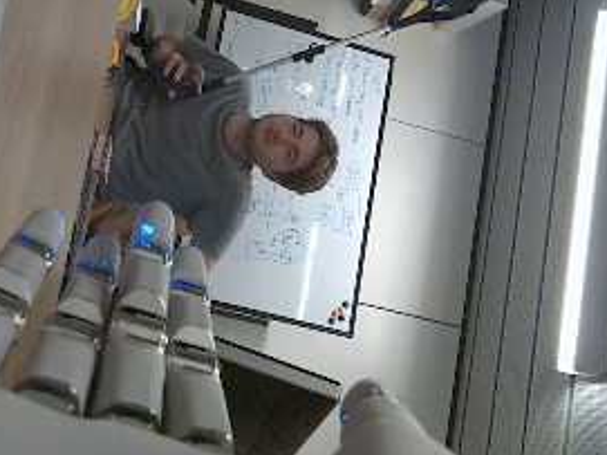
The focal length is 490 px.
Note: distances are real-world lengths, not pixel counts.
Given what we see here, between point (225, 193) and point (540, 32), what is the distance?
220.5 centimetres

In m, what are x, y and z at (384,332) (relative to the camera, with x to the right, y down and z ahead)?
(0.423, 0.537, 2.732)

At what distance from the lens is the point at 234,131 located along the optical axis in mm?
1421

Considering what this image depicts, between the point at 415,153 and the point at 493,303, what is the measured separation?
868 mm

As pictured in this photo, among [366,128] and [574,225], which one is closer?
[574,225]

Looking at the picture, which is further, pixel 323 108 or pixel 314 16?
pixel 314 16

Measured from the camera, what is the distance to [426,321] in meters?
2.82

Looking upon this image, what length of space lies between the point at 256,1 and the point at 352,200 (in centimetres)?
120.5

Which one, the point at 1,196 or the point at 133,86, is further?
the point at 133,86

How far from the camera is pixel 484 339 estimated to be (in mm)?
2666

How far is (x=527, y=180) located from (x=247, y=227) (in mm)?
1428

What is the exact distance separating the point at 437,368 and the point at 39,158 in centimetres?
271.8

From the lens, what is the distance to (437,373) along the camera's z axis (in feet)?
9.12

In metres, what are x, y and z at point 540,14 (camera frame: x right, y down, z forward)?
(1.202, -0.994, 2.994)

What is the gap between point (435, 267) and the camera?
2888 mm

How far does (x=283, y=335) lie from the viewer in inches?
90.75

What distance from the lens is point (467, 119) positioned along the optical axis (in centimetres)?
310.2

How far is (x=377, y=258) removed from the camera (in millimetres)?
2797

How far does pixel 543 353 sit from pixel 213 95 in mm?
1722

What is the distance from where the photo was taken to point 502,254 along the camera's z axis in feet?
8.91

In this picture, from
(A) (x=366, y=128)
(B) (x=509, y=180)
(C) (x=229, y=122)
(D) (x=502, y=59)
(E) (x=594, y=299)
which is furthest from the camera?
(D) (x=502, y=59)

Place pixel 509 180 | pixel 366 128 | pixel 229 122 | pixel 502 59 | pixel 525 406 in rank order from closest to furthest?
pixel 229 122
pixel 525 406
pixel 366 128
pixel 509 180
pixel 502 59

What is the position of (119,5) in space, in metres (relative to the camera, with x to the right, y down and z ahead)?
(-0.195, -0.212, 0.530)
